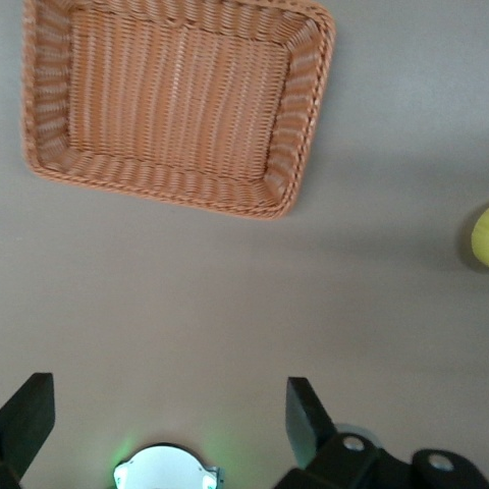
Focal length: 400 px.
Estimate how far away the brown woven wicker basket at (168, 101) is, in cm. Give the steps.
Real span: about 34.4 cm
Edges: (23, 109), (318, 109)
Span in pixels = 318 - 23 = 295 px
Depth = focal length * real span / span in pixels = 400 * 34.4 / 295 = 46.6 cm
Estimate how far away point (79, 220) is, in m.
0.572
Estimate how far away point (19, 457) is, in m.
0.122
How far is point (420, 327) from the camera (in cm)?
60.0
